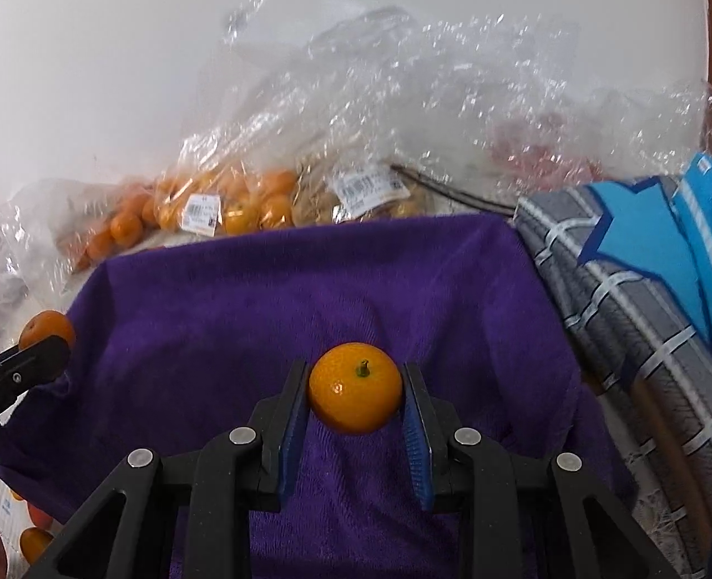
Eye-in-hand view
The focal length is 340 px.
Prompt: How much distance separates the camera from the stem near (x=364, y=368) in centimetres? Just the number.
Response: 10.1

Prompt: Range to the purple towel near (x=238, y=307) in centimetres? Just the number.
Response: 22.6

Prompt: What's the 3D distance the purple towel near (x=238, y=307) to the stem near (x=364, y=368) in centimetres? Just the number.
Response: 15.0

